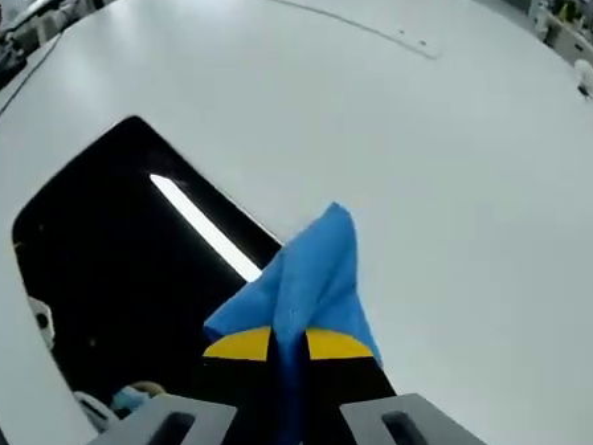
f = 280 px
Please report the distance between the lens and the spot at 244,24. Report lengths in mm. Leave out the unit.
292
What's the distance to the spot at 388,302 from the camera position in mm? Leave out the unit.
146
How far is the spot at 252,237 from where the picture was taken in mm? Leave out the unit.
154
Please tell me whether the spot at 334,282 or the spot at 57,123 is farther from the camera.
spot at 57,123
Does the spot at 478,318 lie farther from the camera than the spot at 485,27? (yes/no)
no
